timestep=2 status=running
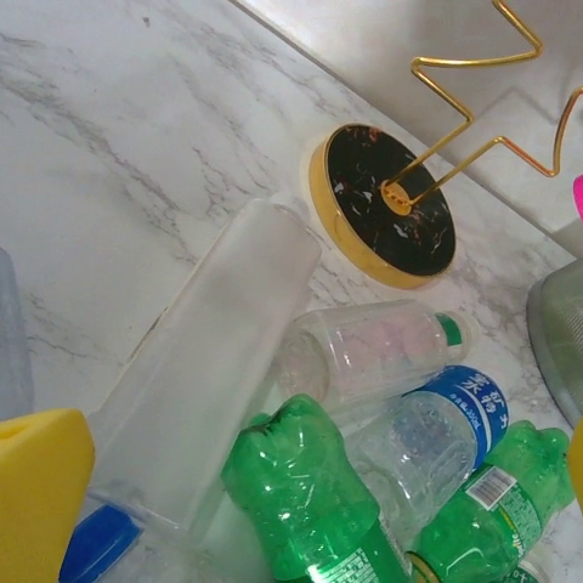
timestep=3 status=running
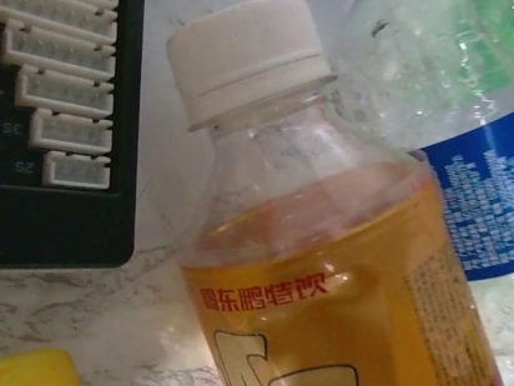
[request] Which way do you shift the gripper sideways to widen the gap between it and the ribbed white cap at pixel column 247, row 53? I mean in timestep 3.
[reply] right
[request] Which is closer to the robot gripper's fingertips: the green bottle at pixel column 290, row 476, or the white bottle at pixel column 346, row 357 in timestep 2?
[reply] green bottle
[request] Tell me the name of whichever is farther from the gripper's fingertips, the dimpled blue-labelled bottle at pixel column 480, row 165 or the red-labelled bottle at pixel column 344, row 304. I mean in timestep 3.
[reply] dimpled blue-labelled bottle
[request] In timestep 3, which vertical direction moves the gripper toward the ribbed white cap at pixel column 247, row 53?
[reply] up
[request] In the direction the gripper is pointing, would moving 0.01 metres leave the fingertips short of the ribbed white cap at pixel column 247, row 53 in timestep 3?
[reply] yep
